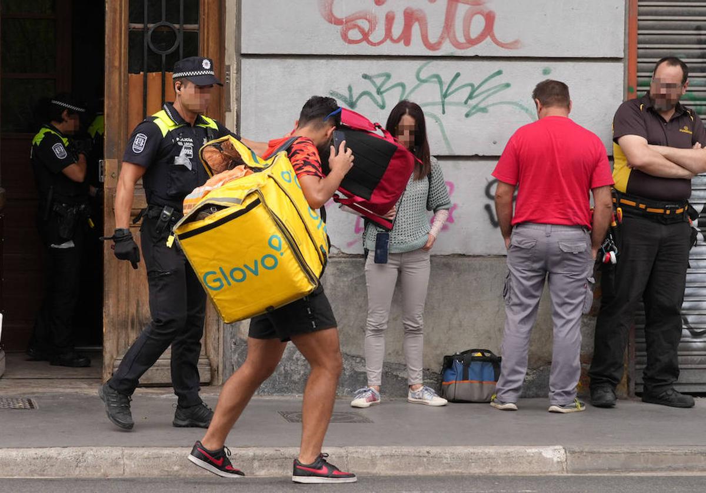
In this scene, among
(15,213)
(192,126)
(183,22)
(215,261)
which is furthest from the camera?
(15,213)

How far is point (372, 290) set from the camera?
50.5 feet

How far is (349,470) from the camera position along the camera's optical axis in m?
12.3

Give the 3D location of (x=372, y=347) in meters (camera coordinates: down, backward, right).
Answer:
(0.70, -15.49, 0.13)

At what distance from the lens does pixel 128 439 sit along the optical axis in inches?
496

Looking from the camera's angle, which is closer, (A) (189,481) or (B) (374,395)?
(A) (189,481)

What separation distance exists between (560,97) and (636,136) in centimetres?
67

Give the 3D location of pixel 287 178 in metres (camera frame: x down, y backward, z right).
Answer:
(-0.32, -10.41, -0.30)

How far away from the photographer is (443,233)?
53.1 feet

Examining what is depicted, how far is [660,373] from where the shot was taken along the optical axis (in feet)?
52.1

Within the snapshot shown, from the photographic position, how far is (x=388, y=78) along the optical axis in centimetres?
1596

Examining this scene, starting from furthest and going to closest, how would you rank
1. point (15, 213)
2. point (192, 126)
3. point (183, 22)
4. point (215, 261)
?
point (15, 213), point (183, 22), point (192, 126), point (215, 261)

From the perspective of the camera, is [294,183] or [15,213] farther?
[15,213]

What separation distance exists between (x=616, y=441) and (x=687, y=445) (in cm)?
43

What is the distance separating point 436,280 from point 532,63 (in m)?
1.72

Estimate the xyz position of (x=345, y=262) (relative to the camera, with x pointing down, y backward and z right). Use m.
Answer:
(0.11, -15.95, -0.05)

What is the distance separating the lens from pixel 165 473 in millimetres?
11945

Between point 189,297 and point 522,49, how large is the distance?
3954 millimetres

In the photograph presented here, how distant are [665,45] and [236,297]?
698cm

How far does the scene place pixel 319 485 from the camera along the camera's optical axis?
11.2 meters

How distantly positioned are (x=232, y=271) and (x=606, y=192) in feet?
17.3

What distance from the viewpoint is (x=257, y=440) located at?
1270cm
